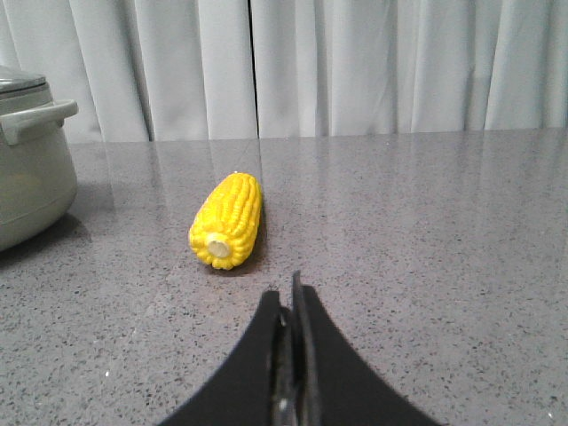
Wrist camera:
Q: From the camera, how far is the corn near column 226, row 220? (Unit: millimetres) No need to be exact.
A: ~332 millimeters
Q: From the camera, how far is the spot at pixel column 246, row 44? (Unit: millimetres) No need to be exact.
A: ~725 millimeters
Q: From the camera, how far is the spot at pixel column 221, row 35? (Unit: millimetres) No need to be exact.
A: ~722 millimeters
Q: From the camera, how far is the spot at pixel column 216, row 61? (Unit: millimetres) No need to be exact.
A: ~739 millimeters
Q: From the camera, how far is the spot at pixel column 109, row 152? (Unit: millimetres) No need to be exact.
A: ~738 millimeters
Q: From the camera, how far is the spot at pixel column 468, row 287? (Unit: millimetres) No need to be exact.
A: ~309 millimeters
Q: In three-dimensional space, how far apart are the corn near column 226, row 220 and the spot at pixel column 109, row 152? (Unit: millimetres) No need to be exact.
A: ~485 millimeters
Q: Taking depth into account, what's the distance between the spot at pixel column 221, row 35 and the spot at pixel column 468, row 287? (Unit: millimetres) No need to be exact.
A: ~578 millimeters
